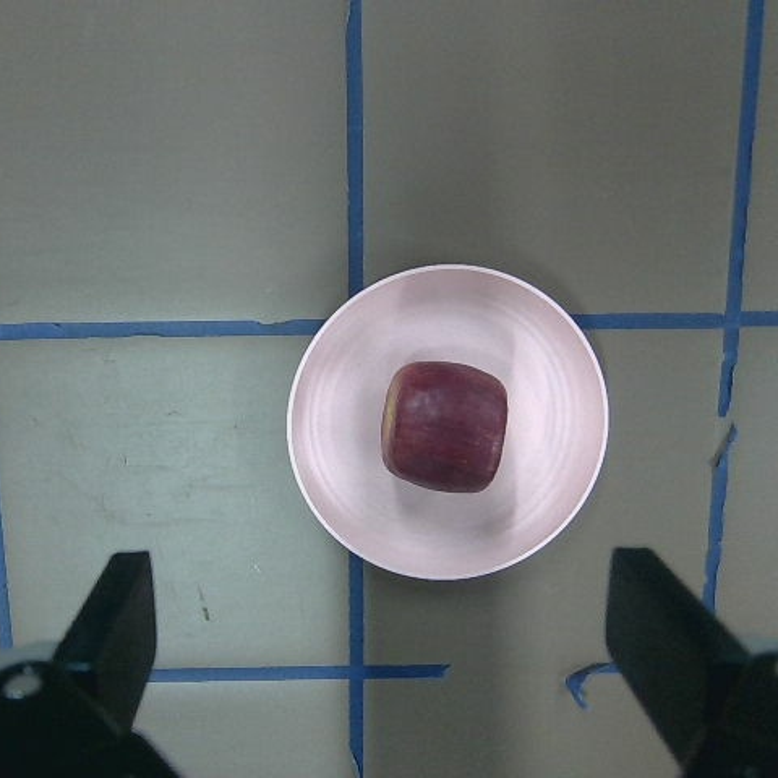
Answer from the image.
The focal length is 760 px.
**Considering only straight-line distance, is the apple within 0.11 m of the gripper's fingertips?**
nope

**Is the plate seen at (467, 315) too far for the gripper's fingertips, given they can travel 0.2 m at most?**
yep

